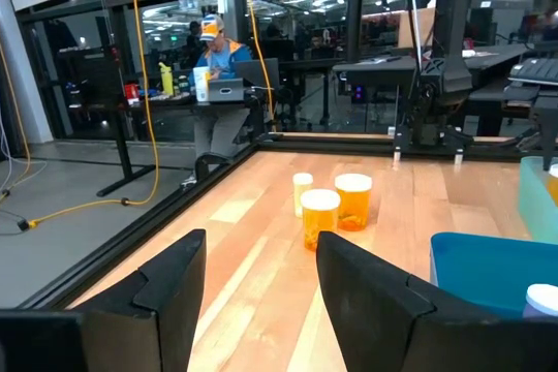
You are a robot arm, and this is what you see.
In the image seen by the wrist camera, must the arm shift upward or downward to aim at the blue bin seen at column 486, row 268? Down
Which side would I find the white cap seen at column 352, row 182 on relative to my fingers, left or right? Right
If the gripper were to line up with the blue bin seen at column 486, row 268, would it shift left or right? Right
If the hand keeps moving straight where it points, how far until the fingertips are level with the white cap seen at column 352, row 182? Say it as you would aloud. Thirty-one centimetres
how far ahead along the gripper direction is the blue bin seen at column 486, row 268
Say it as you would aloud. Sixteen centimetres
